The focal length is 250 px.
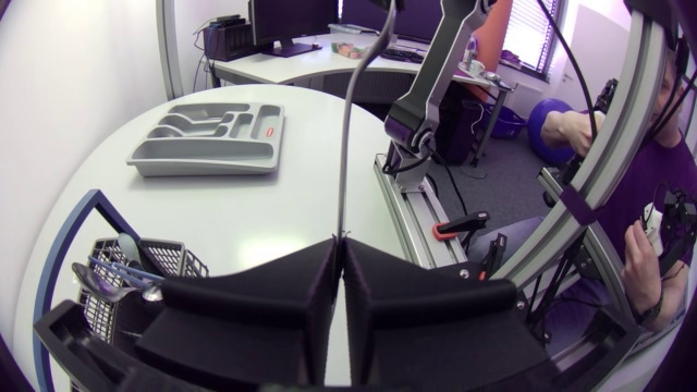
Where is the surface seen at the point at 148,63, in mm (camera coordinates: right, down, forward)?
(-885, -531, 806)

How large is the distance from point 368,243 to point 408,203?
0.099 m

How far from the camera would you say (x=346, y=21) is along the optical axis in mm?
1448

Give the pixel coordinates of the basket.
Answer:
(109, 277)

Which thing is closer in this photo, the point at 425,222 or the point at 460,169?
the point at 425,222

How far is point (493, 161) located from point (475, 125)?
0.583 metres

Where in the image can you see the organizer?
[207,136]

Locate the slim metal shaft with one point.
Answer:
(345, 131)

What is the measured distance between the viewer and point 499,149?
2.098m

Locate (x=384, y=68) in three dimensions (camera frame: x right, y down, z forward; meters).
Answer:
(0.250, -0.587, 1.218)

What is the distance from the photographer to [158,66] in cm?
90.0

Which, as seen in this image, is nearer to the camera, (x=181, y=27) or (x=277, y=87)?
(x=277, y=87)

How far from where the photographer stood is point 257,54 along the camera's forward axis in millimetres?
1270

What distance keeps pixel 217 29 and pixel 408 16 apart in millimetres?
1303

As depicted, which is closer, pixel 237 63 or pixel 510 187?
pixel 237 63

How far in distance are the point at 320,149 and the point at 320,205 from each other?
174mm

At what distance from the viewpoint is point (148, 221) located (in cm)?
36.1

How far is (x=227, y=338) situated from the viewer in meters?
0.036

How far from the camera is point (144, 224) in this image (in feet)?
1.159

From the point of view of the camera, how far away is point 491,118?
158.6 centimetres
